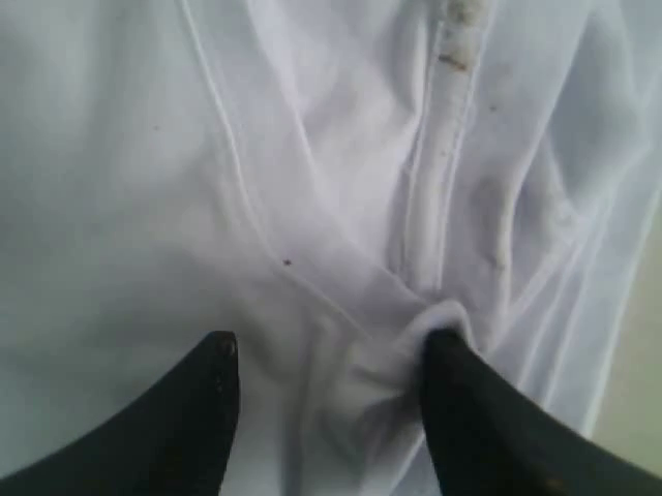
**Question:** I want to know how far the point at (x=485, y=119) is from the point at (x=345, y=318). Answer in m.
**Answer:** 0.05 meters

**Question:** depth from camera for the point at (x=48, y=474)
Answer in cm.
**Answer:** 6 centimeters

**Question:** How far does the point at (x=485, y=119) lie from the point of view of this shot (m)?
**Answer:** 0.11 meters

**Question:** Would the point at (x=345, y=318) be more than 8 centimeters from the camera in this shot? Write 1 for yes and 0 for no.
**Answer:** 1

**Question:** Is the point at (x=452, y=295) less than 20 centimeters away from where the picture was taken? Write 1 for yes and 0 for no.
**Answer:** 1

